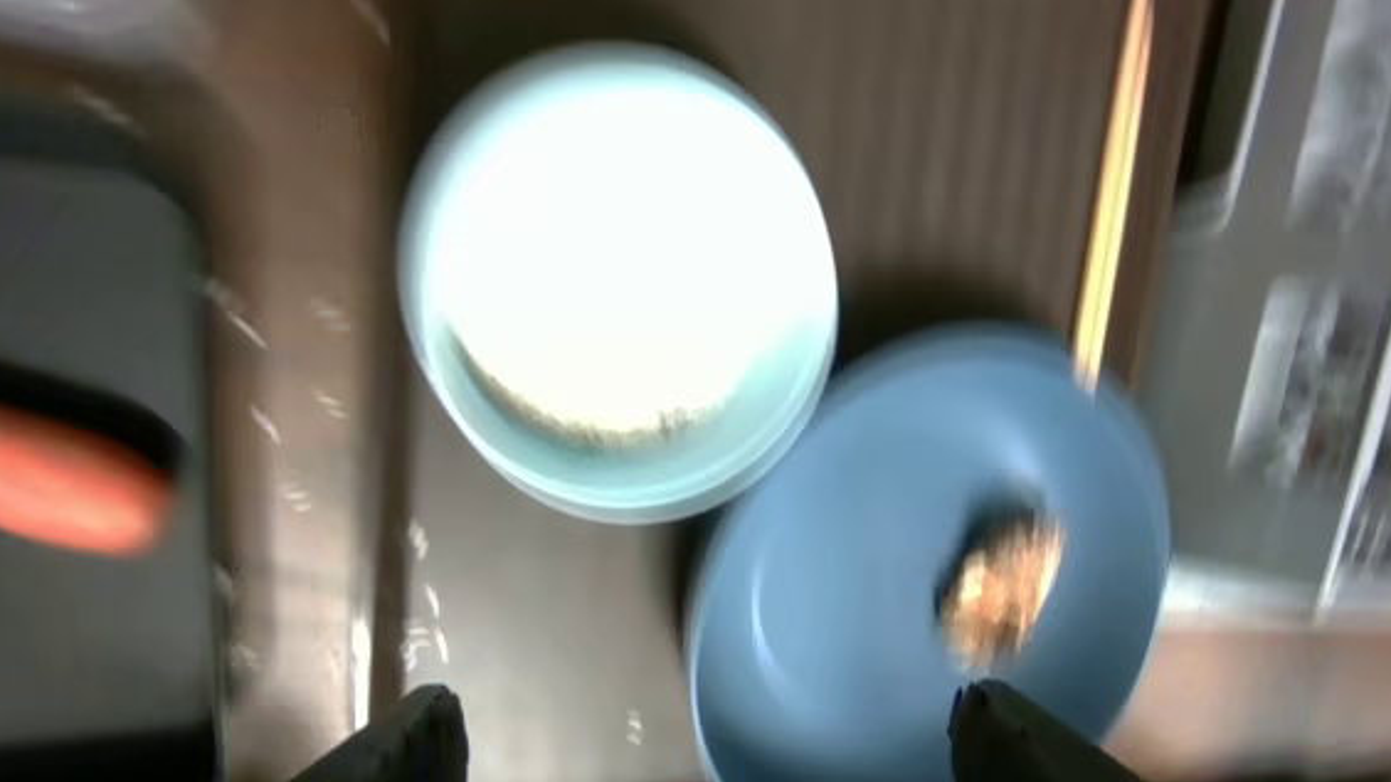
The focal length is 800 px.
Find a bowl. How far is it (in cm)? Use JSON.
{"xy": [669, 203], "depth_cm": 22.6}
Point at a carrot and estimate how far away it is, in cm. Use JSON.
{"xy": [23, 474], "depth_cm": 20.3}
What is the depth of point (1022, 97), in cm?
29.9
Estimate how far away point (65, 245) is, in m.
0.206
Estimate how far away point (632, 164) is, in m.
0.218
